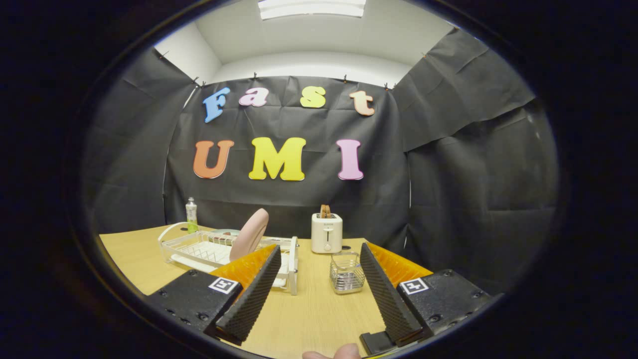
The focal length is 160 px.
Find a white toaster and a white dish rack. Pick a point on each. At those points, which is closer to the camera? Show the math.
White toaster: at (326, 232), depth ≈ 59.6 cm
White dish rack: at (199, 249), depth ≈ 41.3 cm
Depths: 41.3 < 59.6
Answer: white dish rack
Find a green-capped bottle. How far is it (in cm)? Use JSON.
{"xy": [191, 214], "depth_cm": 57.8}
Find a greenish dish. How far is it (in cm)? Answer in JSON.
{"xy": [224, 231], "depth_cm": 72.0}
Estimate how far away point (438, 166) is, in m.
0.708
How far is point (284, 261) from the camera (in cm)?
46.8
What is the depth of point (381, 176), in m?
1.010
